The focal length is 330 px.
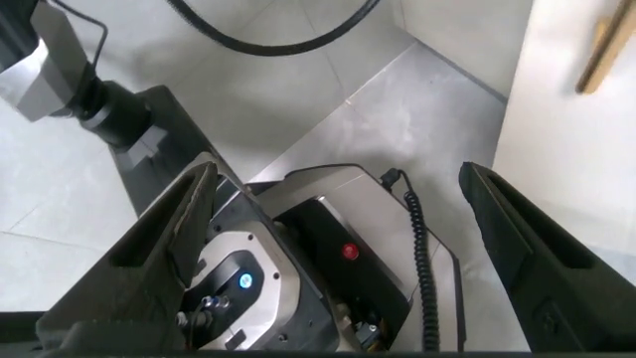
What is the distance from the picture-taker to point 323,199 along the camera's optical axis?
33.37 inches

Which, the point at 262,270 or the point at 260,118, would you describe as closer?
the point at 262,270

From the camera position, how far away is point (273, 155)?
3.722ft

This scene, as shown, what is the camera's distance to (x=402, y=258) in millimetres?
756

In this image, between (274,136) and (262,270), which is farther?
(274,136)

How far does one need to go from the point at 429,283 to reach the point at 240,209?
43.4 centimetres

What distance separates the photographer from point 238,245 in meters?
0.585

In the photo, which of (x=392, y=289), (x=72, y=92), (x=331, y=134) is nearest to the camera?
(x=72, y=92)

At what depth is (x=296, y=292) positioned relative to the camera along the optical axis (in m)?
0.556

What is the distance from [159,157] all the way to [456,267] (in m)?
0.673

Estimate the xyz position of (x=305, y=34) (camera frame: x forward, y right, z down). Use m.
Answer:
(0.733, -0.027, -0.332)

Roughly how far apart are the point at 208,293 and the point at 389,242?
423 mm

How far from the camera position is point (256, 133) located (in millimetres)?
1016

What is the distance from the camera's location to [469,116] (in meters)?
0.798

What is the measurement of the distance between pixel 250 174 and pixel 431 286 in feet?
2.316

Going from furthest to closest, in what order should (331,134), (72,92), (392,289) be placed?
(331,134) → (392,289) → (72,92)

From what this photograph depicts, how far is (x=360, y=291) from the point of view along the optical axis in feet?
2.481

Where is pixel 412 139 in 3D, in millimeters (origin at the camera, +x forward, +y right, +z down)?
(855, 251, -107)

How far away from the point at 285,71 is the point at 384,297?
2.063 ft

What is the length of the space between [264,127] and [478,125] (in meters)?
0.601

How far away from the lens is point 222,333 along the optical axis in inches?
21.51

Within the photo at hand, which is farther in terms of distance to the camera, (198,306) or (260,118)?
(260,118)

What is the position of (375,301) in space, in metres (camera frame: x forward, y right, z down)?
(0.740, 0.131, 0.277)
